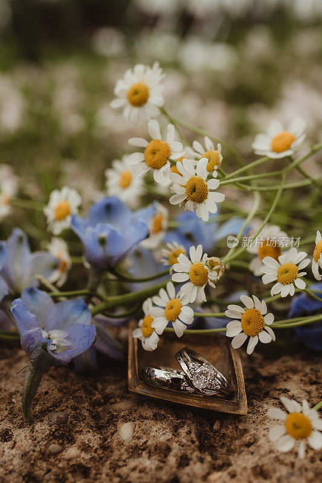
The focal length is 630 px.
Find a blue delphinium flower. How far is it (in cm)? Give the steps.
Pixel: (49, 335)
Endpoints: (27, 419), (58, 302)
Size in the image = √((58 - 27)² + (419 - 302)²) = 121 px
Real size ≈ 4.2 cm
Depth = focal length × real size / size in the image = 630 × 4.2 / 121 = 21.9 cm
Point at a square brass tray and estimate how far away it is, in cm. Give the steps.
Pixel: (168, 359)
Endpoints: (129, 354), (244, 383)
Size in the image = √((244 - 129)² + (383 - 354)²) = 119 px
Real size ≈ 4.3 cm
Depth = focal length × real size / size in the image = 630 × 4.3 / 119 = 22.8 cm
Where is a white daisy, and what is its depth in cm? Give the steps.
Pixel: (249, 323)
Endpoints: (246, 295), (251, 353)
Size in the image = √((251 - 246)² + (353 - 295)²) = 58 px
Real size ≈ 1.9 cm
Depth = focal length × real size / size in the image = 630 × 1.9 / 58 = 20.6 cm
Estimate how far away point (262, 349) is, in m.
0.262
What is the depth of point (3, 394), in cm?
23.4
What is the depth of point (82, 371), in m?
0.242
